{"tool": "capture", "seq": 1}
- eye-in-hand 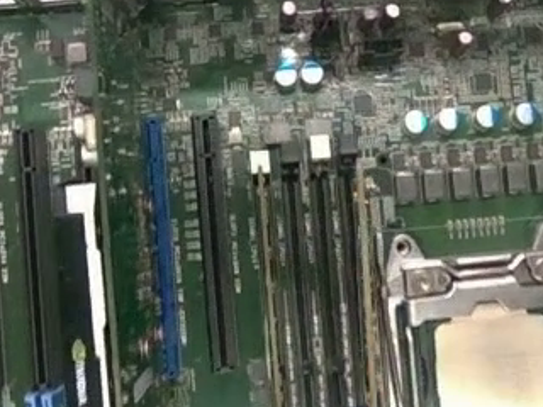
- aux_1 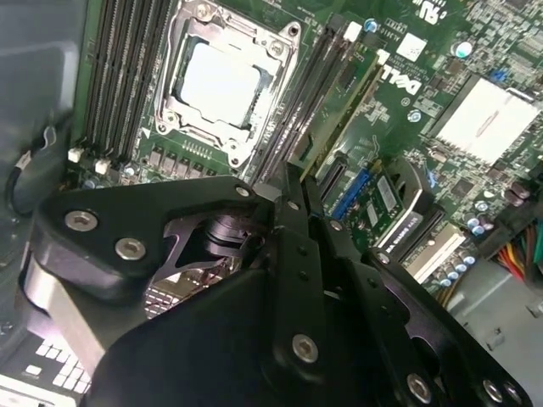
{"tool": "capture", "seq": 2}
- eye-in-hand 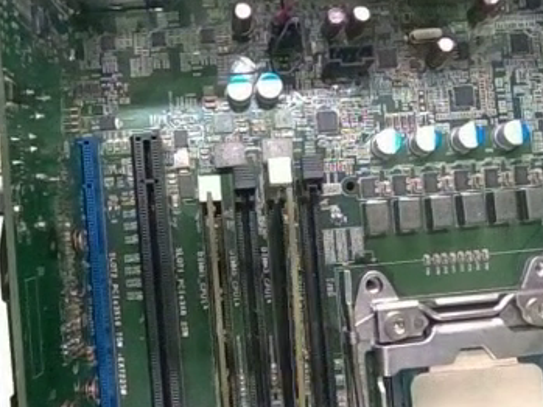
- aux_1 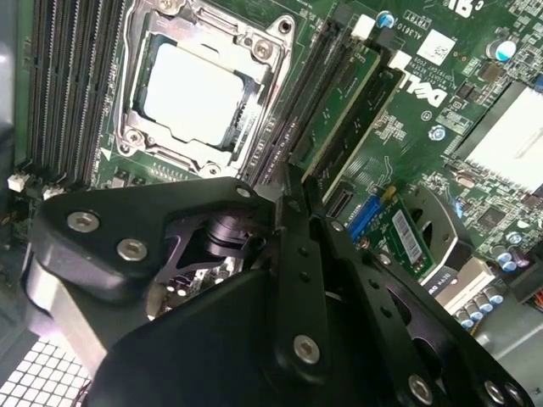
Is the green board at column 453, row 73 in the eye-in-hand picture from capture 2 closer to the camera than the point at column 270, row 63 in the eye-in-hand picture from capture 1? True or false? true
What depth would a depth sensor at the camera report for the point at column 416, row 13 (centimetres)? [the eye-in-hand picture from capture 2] 20.4 cm
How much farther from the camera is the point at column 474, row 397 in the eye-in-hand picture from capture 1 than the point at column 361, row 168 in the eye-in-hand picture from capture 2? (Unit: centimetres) 3.6 cm
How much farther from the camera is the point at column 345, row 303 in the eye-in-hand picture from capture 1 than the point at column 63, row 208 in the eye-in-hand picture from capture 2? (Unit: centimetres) 8.5 cm
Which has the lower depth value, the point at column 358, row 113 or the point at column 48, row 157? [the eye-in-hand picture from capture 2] the point at column 48, row 157
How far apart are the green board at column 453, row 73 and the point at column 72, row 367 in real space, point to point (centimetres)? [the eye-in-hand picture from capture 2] 14.7 cm
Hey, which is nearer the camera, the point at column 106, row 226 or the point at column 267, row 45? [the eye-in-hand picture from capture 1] the point at column 106, row 226
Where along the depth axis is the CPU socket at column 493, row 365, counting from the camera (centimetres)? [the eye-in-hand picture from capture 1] 23.6 cm
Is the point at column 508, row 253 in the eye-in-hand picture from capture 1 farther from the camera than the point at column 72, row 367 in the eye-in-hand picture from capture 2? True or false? true
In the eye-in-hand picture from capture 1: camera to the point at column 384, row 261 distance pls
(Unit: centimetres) 24.0 cm
